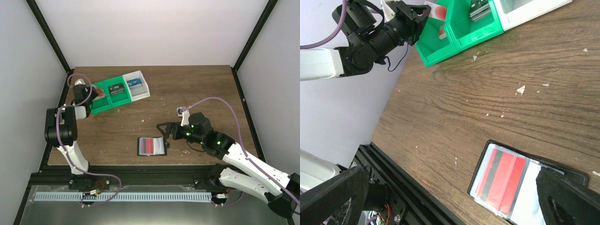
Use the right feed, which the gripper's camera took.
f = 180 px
**Question:** Tell me how to nudge the arm so it's aiming right at the card at (502, 180).
[a] left: 3.1 inches and up: 5.6 inches
[b] right: 3.1 inches and down: 5.6 inches
[c] right: 3.1 inches and up: 5.6 inches
[d] left: 3.1 inches and down: 5.6 inches
**Answer:** [b] right: 3.1 inches and down: 5.6 inches

**Question:** lateral delta fingertips to the holder at (573, 174)
[a] right: 6.2 inches
[b] left: 6.2 inches
**Answer:** [a] right: 6.2 inches

**Question:** How far does the hand have to reach forward to get level with the card at (502, 180)?
[a] 5.5 inches
[b] 11.0 inches
**Answer:** [a] 5.5 inches

**Question:** How far must you still advance to be level with the holder at (573, 174)?
[a] 2.1 inches
[b] 4.2 inches
**Answer:** [b] 4.2 inches

